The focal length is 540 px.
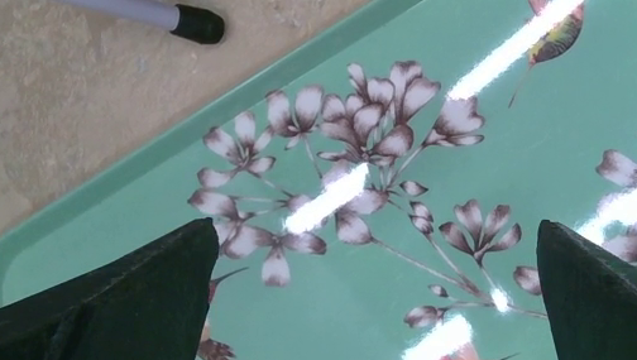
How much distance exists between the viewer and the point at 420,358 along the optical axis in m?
0.316

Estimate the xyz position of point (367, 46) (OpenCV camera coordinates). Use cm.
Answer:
(2.8, -7.5, 30.1)

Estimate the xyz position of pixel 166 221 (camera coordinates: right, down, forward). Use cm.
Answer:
(-8.8, 2.4, 34.0)

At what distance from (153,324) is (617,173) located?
25.6cm

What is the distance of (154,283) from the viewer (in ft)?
0.384

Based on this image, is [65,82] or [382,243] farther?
[65,82]

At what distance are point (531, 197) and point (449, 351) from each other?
101 millimetres

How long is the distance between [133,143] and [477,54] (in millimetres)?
209

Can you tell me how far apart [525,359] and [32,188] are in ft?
1.023

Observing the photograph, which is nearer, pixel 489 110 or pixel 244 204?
pixel 489 110

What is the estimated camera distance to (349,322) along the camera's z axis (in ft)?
1.058

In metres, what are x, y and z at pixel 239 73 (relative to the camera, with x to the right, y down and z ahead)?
(-0.045, -0.062, 0.323)

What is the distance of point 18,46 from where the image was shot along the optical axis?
1.153ft

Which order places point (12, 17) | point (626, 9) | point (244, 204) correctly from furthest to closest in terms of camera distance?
point (12, 17) → point (244, 204) → point (626, 9)

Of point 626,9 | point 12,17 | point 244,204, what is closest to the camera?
point 626,9

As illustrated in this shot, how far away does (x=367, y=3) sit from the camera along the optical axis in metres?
0.285

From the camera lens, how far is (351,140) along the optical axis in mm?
309

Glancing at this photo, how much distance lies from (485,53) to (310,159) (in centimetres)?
11.6

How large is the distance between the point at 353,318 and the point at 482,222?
0.093 m

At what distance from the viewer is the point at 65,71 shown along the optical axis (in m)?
0.347

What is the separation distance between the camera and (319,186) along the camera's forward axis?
316 millimetres

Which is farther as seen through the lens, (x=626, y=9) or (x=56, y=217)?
(x=56, y=217)

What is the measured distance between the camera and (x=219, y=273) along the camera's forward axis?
33.7 centimetres
